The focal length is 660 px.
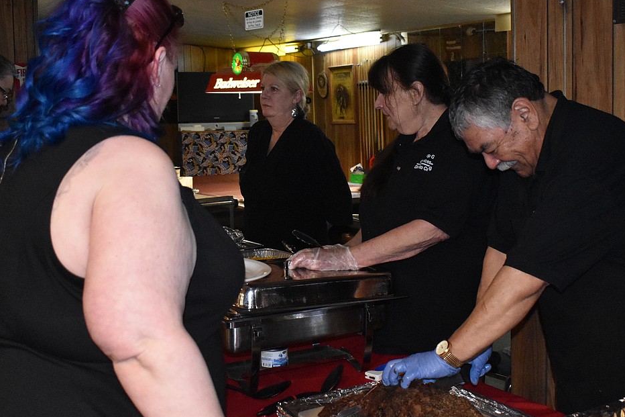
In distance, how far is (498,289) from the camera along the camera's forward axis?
4.56 feet

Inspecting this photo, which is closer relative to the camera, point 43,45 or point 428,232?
point 43,45

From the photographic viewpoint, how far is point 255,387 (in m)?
1.52

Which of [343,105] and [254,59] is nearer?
[254,59]

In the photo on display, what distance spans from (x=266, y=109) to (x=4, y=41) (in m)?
1.30

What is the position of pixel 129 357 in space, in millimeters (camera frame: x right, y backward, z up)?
(-229, -834, -186)

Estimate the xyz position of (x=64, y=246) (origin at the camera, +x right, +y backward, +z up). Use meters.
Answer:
(-0.32, -0.86, -0.05)

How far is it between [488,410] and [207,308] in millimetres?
693

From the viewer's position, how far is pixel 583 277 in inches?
57.2

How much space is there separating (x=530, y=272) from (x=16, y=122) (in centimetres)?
99

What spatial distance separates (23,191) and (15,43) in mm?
2658

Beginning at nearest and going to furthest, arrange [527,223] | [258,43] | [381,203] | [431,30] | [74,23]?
[74,23] < [527,223] < [381,203] < [431,30] < [258,43]

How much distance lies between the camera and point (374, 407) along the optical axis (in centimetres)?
129

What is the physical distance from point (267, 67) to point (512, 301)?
2.20 meters

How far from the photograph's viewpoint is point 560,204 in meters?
1.33

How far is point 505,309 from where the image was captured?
54.8 inches

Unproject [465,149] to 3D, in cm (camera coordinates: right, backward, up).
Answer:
(45, -194, 17)

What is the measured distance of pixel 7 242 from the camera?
90 cm

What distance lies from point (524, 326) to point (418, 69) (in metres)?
0.87

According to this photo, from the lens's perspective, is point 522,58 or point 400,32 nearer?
point 522,58

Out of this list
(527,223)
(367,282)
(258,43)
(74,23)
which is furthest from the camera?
(258,43)

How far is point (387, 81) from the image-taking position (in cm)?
211

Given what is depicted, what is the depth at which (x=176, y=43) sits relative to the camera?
1027mm
